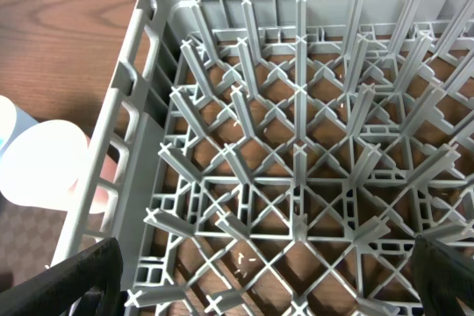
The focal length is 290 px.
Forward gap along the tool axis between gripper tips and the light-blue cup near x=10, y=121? The light-blue cup near x=10, y=121: 0.182 m.
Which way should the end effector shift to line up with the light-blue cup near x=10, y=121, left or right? I'm going with left.
